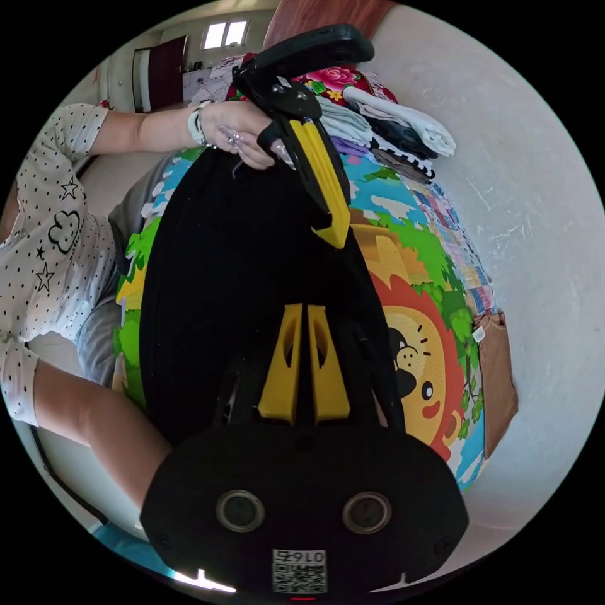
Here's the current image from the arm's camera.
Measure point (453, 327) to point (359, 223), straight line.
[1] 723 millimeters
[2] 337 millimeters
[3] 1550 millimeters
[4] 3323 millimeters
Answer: [2] 337 millimeters
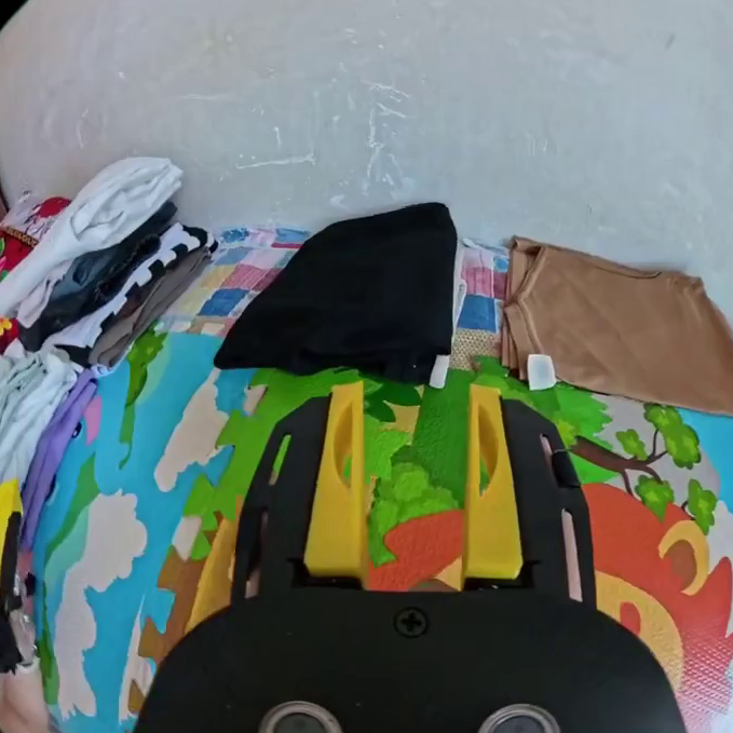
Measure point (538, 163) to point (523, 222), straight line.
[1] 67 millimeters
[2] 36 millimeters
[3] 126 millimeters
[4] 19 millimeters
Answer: [3] 126 millimeters
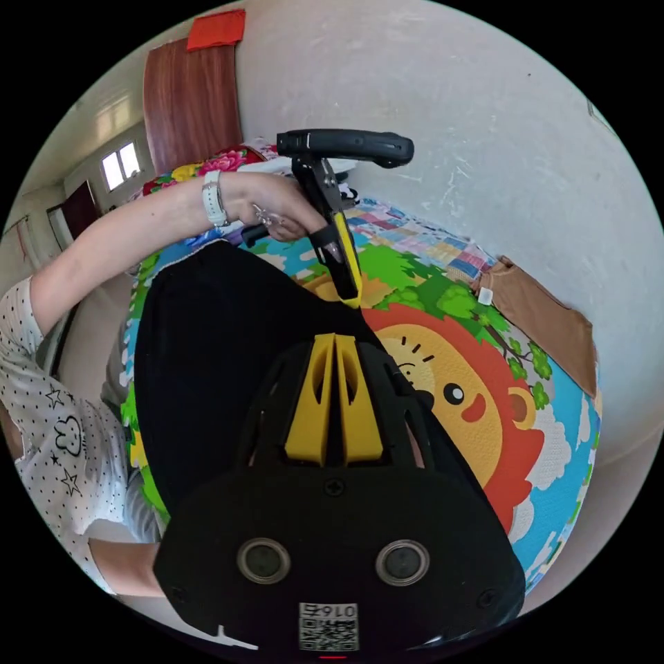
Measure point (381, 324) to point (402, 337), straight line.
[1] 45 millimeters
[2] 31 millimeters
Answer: [1] 45 millimeters
